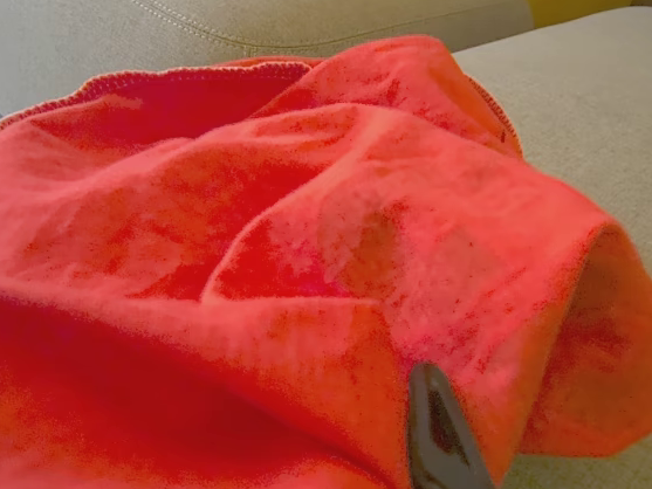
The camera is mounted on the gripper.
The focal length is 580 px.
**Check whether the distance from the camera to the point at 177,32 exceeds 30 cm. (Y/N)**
Y

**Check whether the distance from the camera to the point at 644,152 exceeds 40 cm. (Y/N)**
N

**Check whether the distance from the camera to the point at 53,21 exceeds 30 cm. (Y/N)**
Y

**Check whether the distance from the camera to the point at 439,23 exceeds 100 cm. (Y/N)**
N

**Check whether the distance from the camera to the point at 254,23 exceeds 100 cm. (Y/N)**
N

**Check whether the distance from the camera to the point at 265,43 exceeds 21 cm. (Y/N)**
Y

